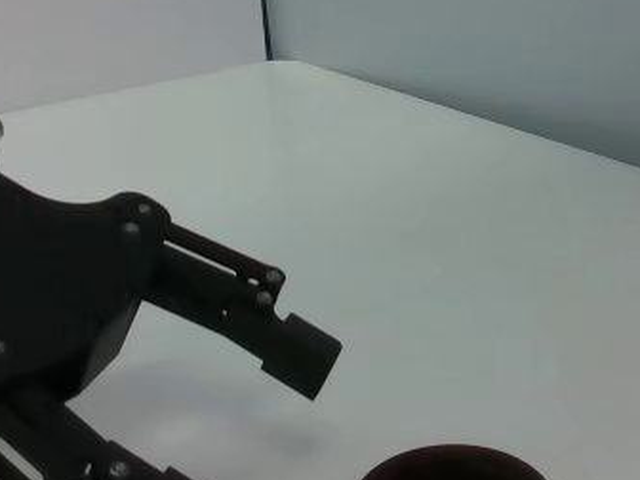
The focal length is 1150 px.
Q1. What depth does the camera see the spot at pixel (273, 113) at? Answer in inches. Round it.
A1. 29 in

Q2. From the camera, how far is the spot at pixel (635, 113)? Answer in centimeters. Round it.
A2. 62 cm

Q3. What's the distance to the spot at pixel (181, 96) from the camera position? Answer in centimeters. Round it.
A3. 80 cm

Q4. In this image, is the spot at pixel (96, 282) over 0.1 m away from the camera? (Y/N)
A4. Y

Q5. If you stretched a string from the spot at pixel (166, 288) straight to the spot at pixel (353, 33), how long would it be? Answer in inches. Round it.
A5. 20 in

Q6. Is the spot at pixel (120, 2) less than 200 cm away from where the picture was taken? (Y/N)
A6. Y

